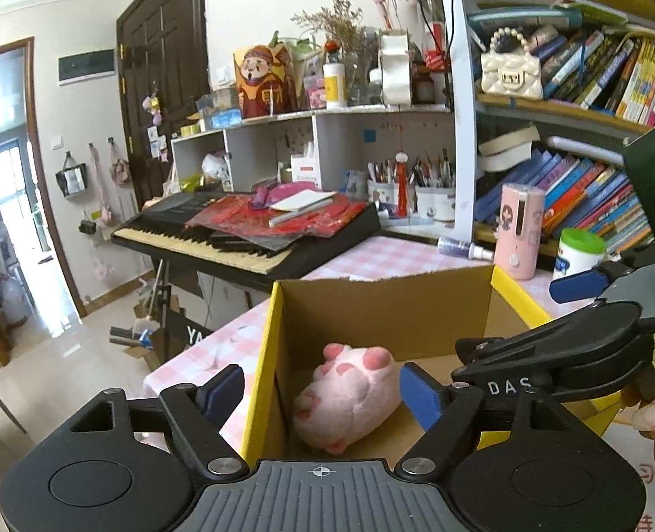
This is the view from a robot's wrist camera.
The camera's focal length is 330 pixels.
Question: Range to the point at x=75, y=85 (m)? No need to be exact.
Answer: 1.57m from the camera.

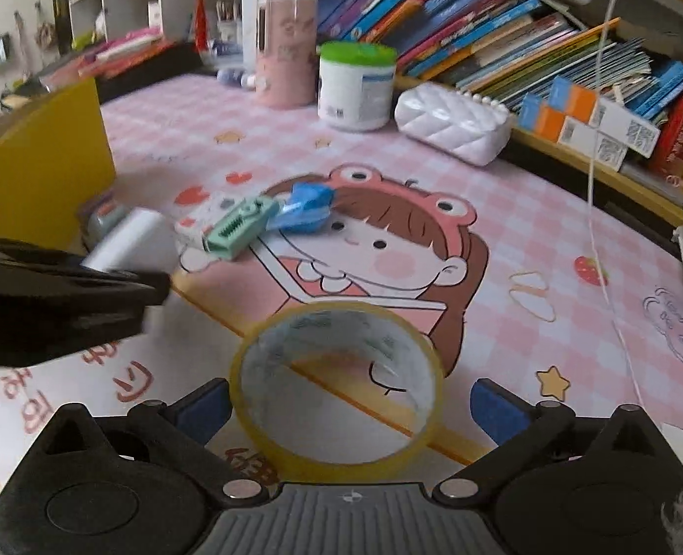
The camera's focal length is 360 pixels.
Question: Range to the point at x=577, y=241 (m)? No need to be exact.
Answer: 0.30m from the camera.

